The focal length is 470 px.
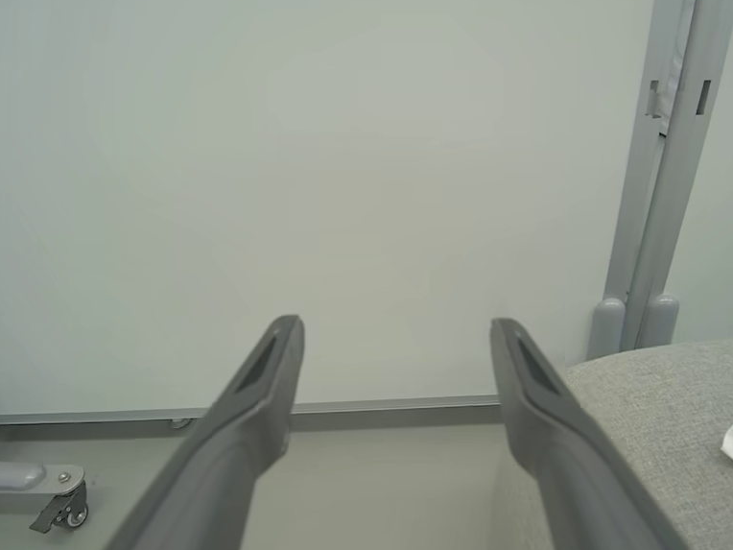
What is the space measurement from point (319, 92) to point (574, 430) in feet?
1.589

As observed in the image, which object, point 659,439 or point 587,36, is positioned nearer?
point 659,439

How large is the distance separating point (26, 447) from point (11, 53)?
0.628m

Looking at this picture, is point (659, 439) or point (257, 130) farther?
point (257, 130)

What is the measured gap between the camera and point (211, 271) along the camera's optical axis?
0.603m

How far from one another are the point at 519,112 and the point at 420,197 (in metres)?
0.138

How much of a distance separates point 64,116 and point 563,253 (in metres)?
0.592

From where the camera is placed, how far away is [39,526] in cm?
58.9

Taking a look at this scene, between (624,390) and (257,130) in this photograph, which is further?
(257,130)

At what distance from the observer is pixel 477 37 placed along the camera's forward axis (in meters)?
0.471

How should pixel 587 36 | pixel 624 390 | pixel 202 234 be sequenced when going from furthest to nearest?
pixel 202 234 > pixel 587 36 > pixel 624 390

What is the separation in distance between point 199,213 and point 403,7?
0.319 metres

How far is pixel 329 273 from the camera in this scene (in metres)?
0.597

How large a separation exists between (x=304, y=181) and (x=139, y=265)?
244 mm

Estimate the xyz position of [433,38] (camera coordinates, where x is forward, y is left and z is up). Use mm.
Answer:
(472, -67, 234)

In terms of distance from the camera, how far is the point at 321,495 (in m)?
0.640

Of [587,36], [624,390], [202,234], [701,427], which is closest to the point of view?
[701,427]

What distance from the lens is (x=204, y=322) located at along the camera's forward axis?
2.093ft

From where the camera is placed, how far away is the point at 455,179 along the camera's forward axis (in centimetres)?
53.6

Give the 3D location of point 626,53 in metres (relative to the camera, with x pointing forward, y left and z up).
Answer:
(0.471, -0.264, 0.225)

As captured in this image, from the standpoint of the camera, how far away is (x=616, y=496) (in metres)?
0.063

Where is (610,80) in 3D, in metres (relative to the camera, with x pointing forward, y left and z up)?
(0.482, -0.253, 0.202)

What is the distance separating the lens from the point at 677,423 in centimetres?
27.2
